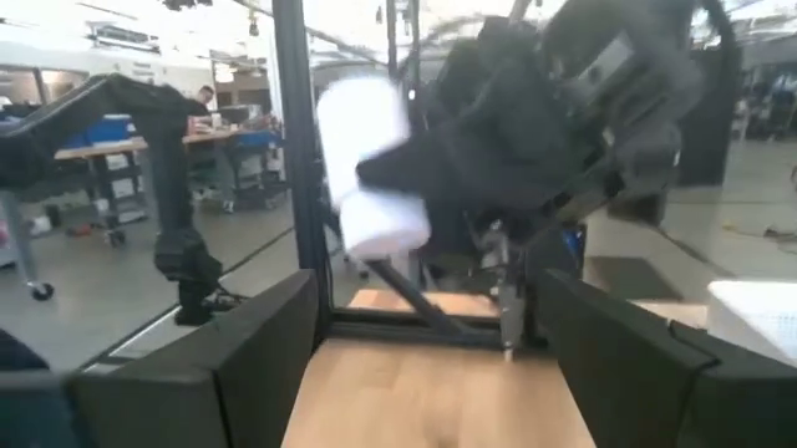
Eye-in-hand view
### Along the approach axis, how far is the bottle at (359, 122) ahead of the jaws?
8.5 cm

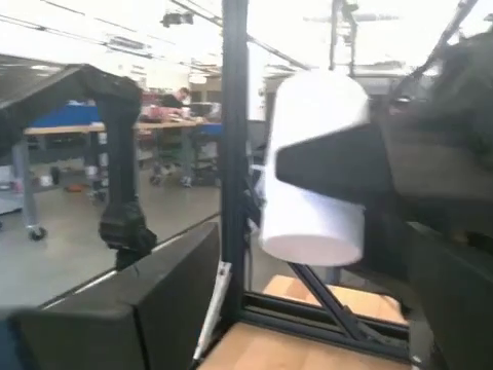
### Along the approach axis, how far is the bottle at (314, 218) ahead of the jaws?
1.7 cm

